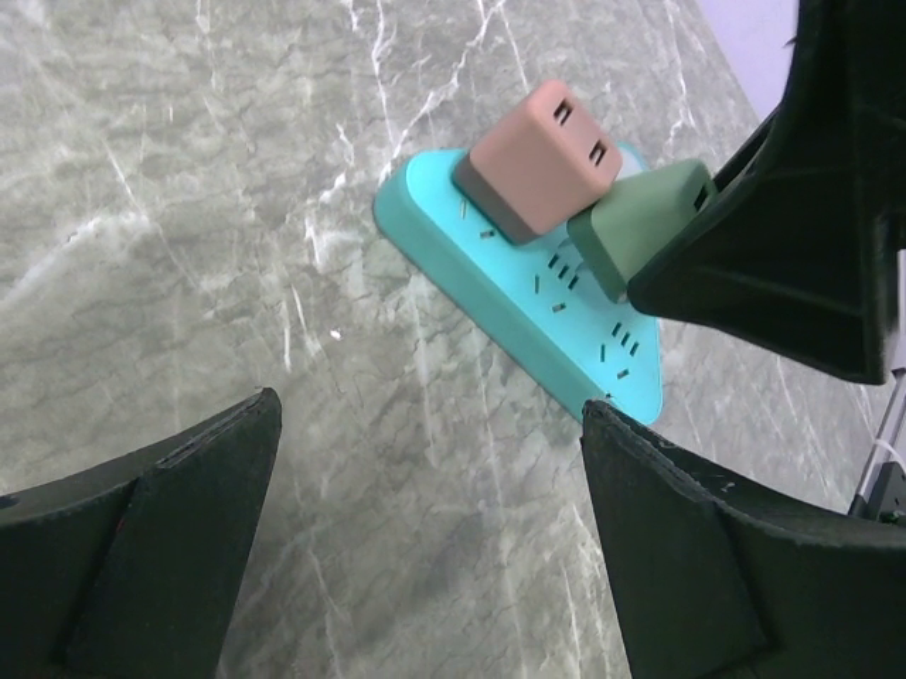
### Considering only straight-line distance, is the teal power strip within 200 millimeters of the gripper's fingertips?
yes

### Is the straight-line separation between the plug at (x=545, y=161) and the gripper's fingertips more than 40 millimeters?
yes

